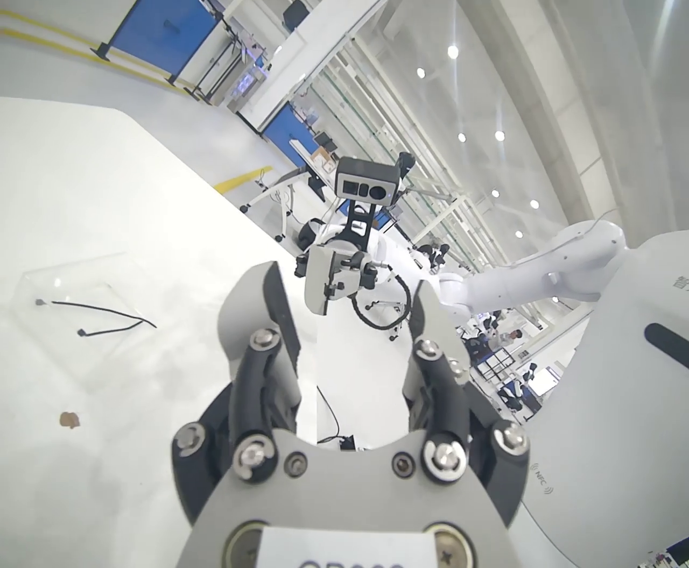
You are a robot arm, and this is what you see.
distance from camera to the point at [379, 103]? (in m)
4.907

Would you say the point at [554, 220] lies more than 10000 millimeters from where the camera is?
No

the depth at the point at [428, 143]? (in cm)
498.4

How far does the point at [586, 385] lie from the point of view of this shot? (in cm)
31.1

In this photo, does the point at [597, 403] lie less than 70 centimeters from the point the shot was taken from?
Yes

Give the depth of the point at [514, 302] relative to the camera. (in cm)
51.4

